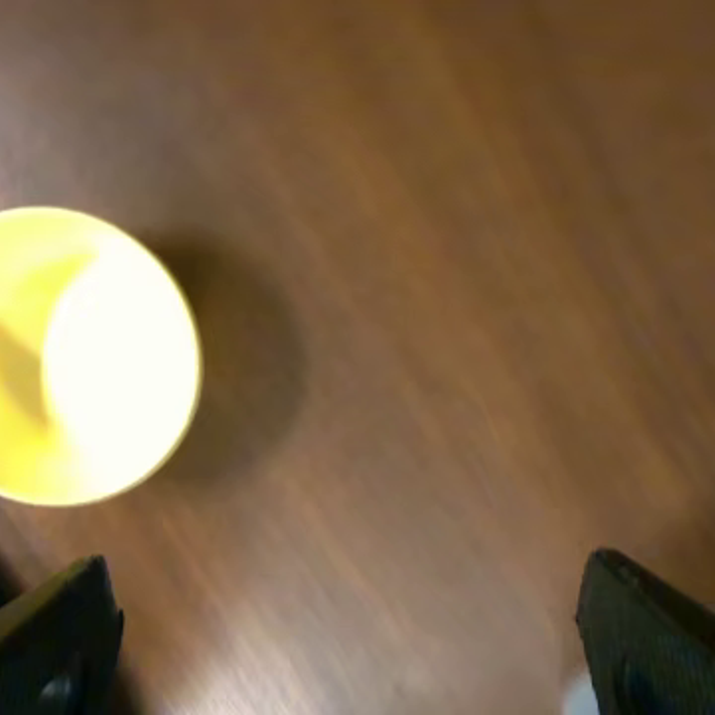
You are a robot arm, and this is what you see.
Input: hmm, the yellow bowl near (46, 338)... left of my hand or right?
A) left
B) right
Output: A
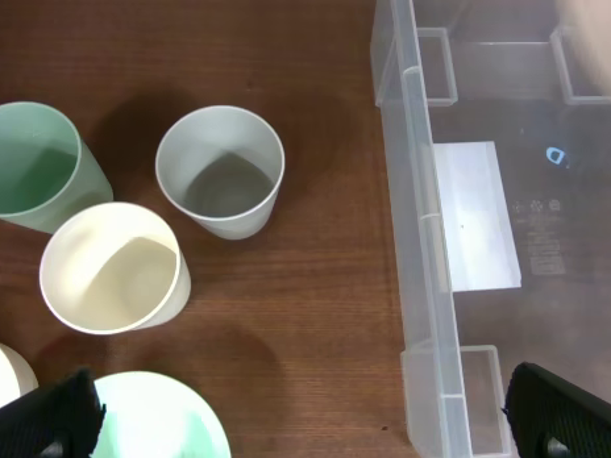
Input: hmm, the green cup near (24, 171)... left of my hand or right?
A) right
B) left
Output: B
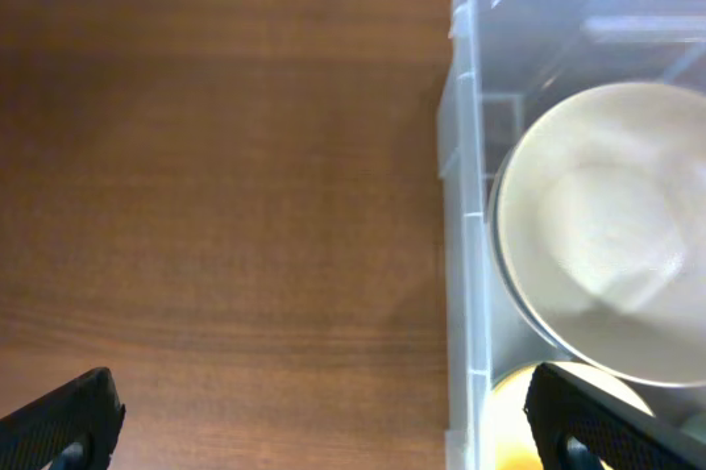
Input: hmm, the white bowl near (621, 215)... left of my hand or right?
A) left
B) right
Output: B
